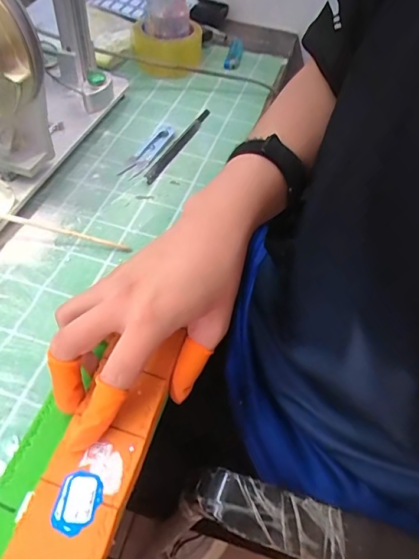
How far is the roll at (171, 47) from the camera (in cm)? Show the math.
Opposite edges: (132, 49), (201, 49)
Physical span across the line of sight ≈ 10.3 cm
Span in the image = 201 − 132 = 69 px
Focal length ≈ 430 px
Depth = focal length × physical span / span in the image = 430 × 10.3 / 69 = 64.2 cm
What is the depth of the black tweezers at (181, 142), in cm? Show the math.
Opposite edges: (209, 110), (146, 181)
Physical span across the line of sight ≈ 11.6 cm
Span in the image = √((209 − 146)² + (181 − 110)²) = 95 px
Depth = focal length × physical span / span in the image = 430 × 11.6 / 95 = 52.5 cm
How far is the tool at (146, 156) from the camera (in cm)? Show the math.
Opposite edges: (166, 125), (119, 176)
Physical span across the line of sight ≈ 8.2 cm
Span in the image = √((166 − 119)² + (176 − 125)²) = 69 px
Depth = focal length × physical span / span in the image = 430 × 8.2 / 69 = 51.1 cm
